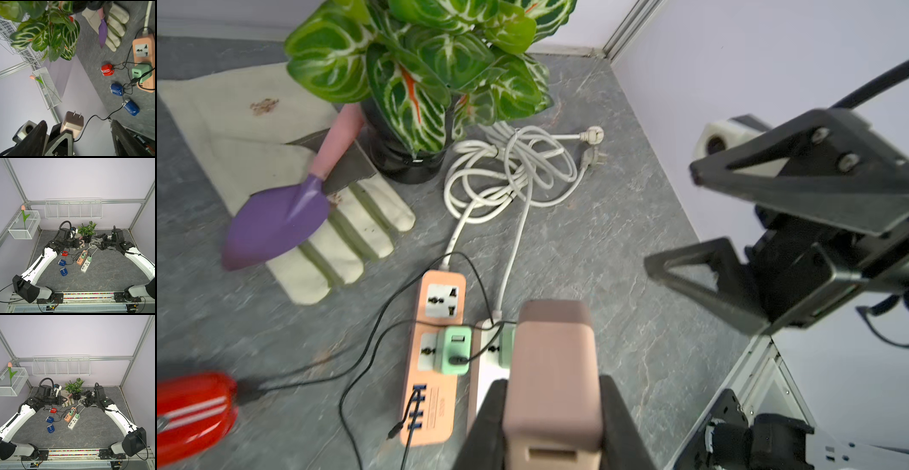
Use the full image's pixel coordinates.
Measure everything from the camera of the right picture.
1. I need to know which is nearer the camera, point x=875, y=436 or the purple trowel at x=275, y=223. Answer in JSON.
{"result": "purple trowel at x=275, y=223"}
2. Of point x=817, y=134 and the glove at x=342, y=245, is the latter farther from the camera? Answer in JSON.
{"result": true}
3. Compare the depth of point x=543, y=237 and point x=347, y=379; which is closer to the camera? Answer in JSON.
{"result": "point x=347, y=379"}
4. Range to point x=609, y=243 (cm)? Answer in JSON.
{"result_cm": 51.1}
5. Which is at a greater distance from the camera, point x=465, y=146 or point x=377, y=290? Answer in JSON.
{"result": "point x=465, y=146"}
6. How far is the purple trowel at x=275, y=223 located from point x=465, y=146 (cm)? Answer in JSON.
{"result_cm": 21.5}
